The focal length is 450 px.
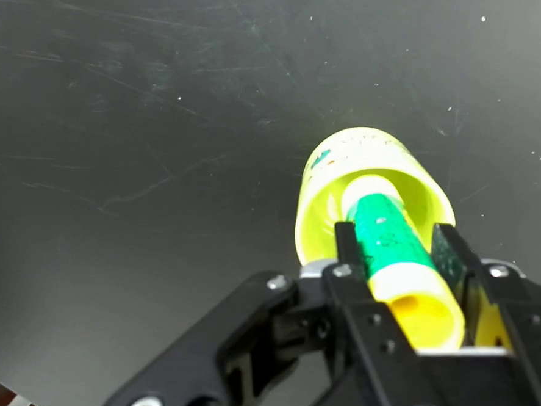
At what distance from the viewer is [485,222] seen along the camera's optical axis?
1.074ft

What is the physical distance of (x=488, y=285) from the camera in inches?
4.54

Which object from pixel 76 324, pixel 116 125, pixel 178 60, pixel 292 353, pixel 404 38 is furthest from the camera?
pixel 76 324

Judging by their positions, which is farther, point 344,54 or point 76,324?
point 76,324

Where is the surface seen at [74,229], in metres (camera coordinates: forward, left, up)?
(0.364, 0.150, -0.020)

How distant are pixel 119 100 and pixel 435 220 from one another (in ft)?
0.751

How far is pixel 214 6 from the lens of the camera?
0.296 metres

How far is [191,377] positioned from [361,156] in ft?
0.556

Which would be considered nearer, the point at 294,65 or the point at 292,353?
the point at 292,353

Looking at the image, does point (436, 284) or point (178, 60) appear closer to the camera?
point (436, 284)

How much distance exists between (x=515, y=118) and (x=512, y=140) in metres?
0.016

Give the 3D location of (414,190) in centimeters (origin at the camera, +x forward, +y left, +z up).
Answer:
(23.7, -7.8, 0.7)

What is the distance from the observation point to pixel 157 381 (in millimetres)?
87

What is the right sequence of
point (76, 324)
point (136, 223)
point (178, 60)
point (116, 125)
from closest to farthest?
1. point (178, 60)
2. point (116, 125)
3. point (136, 223)
4. point (76, 324)

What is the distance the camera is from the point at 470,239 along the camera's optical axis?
333mm

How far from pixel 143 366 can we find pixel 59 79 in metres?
0.244

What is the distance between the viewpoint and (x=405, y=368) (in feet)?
0.260

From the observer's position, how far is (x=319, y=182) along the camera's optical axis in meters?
0.233

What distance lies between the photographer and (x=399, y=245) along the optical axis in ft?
0.491

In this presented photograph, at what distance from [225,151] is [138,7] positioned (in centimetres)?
10.8

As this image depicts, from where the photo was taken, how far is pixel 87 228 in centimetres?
36.3

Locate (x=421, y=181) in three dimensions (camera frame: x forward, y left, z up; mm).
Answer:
(218, -76, 11)

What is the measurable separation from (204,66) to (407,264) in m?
0.223
